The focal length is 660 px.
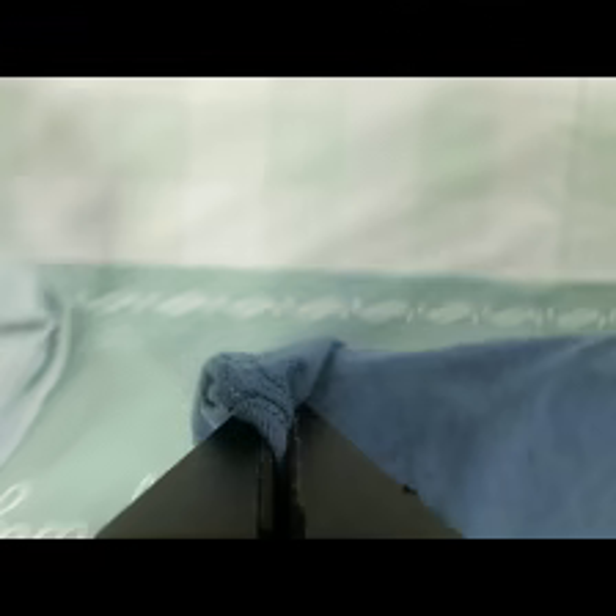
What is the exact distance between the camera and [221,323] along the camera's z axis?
1.104 ft

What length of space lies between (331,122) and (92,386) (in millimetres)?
180

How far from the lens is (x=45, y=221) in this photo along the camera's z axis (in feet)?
1.063

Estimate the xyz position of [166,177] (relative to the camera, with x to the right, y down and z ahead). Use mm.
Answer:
(-60, -70, 326)

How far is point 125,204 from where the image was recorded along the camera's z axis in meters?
0.326

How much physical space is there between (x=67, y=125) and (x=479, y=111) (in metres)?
0.205

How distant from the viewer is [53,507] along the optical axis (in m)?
0.341

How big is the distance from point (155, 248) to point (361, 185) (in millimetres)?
109

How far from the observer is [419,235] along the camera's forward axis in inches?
13.37

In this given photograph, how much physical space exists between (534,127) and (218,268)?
176 millimetres

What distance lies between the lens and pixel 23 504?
34.2cm

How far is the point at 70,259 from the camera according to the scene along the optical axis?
32.8 centimetres

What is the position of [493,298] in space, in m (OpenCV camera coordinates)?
(0.108, -0.011, 0.346)

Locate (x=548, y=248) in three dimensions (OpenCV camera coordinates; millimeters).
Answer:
(137, -37, 345)

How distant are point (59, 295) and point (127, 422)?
0.072 meters

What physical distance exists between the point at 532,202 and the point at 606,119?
56mm

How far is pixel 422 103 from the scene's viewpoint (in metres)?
0.332

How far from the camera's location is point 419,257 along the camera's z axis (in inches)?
13.42
